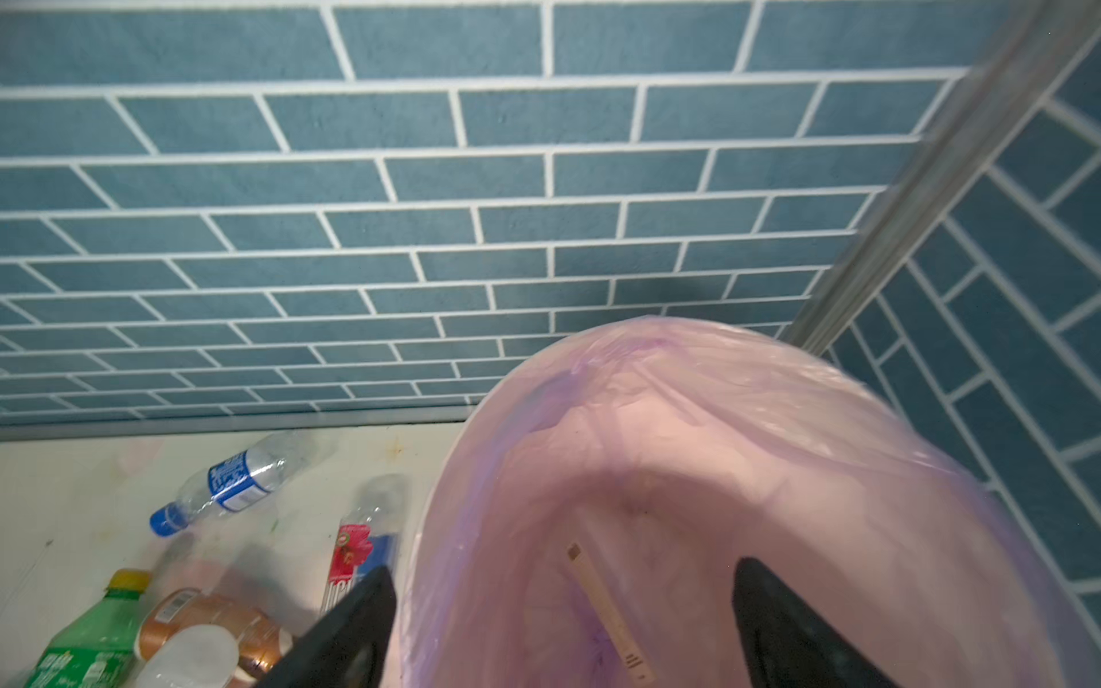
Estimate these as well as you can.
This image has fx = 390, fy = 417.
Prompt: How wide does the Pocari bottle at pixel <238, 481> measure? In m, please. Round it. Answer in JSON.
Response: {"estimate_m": 0.05}

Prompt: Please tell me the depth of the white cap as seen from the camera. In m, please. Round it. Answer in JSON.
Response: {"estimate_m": 0.31}

